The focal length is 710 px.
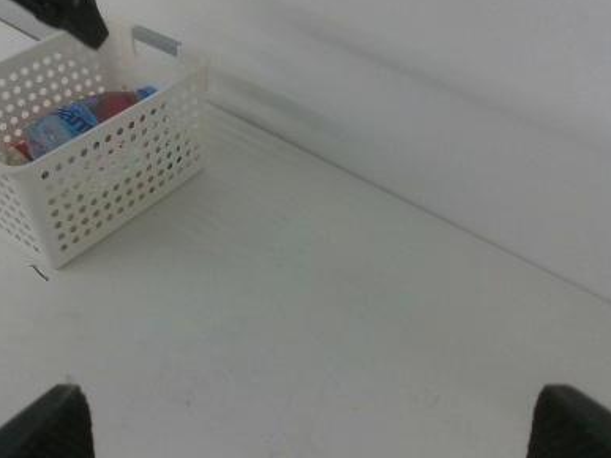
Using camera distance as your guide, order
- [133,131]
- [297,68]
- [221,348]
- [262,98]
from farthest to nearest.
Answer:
[262,98] > [297,68] > [133,131] > [221,348]

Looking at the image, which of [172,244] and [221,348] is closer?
[221,348]

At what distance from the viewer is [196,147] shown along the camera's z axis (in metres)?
0.83

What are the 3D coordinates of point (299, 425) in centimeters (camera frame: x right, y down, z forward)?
(-0.5, 17.0, 61.3)

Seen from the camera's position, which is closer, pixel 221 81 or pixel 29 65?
pixel 29 65

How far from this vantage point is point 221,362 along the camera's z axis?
661mm

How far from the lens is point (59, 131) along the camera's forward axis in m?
0.77

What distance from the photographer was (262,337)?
688 mm

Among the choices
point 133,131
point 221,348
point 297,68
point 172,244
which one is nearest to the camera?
point 221,348

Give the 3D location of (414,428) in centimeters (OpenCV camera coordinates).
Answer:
(9.4, 17.2, 61.7)

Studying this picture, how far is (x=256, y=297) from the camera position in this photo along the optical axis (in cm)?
72.7

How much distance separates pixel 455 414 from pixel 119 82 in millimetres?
572

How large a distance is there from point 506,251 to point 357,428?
28.9 cm

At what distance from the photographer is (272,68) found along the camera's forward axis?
2.897 ft

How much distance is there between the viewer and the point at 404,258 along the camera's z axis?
78.2 cm

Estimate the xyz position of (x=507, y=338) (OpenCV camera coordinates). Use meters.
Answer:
(0.195, 0.106, 0.700)

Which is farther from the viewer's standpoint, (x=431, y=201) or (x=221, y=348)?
(x=431, y=201)

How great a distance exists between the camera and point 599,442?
9.6 centimetres

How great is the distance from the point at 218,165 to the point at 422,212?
258mm

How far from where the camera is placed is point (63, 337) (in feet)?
2.21

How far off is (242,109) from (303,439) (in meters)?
0.50

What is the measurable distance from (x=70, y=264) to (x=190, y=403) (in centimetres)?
22.5

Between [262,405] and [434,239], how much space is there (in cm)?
29.3
